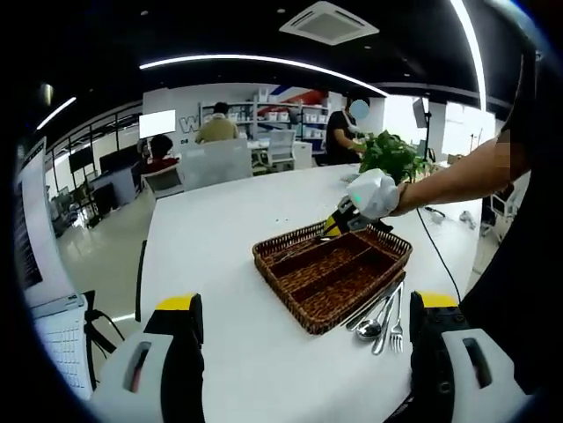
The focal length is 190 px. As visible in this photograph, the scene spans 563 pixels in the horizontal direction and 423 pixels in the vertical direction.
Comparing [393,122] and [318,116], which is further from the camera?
[318,116]

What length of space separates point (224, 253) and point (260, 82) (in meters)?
5.780

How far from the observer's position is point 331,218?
39.3 centimetres

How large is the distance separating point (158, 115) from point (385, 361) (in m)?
3.475

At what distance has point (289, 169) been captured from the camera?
3217 millimetres

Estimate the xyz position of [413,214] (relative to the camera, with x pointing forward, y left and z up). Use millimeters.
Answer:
(712, -513, 10)

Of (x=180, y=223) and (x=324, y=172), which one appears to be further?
(x=324, y=172)

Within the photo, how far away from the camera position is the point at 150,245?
18.15 inches

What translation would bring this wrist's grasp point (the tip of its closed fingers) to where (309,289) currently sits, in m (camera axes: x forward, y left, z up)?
(0.221, -0.023, -0.092)

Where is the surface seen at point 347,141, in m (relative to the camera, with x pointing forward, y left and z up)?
(1.488, -0.431, 0.658)

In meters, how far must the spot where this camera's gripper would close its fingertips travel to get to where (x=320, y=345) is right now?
0.216

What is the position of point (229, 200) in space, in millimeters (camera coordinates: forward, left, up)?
(789, 312, 73)

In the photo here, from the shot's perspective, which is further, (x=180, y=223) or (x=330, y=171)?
(x=330, y=171)

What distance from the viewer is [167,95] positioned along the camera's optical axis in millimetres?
3520

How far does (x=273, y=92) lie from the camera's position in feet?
15.944

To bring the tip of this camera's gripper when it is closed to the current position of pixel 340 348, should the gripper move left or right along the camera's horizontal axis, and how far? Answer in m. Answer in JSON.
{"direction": "right", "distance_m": 0.074}

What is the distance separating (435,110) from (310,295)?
592.6cm

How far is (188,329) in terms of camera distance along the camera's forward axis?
0.066m

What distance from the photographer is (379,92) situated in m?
4.441

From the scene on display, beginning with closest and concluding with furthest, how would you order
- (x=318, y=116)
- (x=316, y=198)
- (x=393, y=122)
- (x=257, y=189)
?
(x=316, y=198)
(x=257, y=189)
(x=393, y=122)
(x=318, y=116)

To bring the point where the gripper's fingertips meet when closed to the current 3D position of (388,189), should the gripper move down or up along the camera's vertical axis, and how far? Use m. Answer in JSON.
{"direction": "up", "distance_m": 0.092}

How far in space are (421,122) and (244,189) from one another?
205.4 centimetres

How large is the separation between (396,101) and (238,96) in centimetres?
489.6

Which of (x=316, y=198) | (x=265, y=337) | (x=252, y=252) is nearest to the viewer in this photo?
(x=265, y=337)

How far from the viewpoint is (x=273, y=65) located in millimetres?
3909

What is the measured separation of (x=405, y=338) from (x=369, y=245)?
0.249 metres

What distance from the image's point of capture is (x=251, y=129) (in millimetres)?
5201
